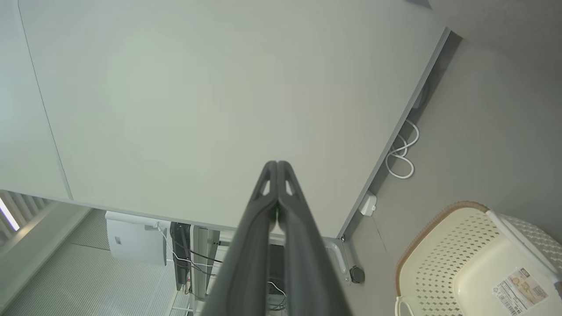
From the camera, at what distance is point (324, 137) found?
0.723 m

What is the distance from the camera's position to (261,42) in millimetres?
574

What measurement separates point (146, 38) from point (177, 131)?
0.278 metres

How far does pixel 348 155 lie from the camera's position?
0.763 meters

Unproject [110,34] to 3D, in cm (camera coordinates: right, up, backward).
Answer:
(-45.7, 33.0, -55.7)

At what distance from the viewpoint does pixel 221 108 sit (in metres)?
0.670

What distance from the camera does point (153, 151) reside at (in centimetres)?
74.8

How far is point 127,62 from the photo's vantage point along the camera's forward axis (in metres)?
0.596

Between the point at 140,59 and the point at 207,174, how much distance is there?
1.365 ft

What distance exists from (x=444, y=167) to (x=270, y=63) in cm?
56.7

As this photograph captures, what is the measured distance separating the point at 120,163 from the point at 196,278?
758 mm

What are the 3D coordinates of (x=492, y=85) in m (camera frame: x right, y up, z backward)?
(0.510, 0.169, -0.485)

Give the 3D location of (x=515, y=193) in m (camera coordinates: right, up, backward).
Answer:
(0.474, -0.074, -0.404)

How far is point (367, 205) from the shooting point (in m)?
0.881

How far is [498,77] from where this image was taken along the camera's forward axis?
472 millimetres

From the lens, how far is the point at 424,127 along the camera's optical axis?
680mm

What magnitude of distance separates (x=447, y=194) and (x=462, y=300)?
251mm

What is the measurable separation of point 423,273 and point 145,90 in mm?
887

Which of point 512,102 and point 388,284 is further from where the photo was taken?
point 388,284

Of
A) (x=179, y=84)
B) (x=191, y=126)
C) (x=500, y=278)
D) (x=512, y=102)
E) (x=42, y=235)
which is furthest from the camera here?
(x=42, y=235)

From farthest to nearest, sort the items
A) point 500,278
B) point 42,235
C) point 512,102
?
point 42,235 > point 512,102 > point 500,278

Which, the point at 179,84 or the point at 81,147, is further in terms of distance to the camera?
the point at 81,147
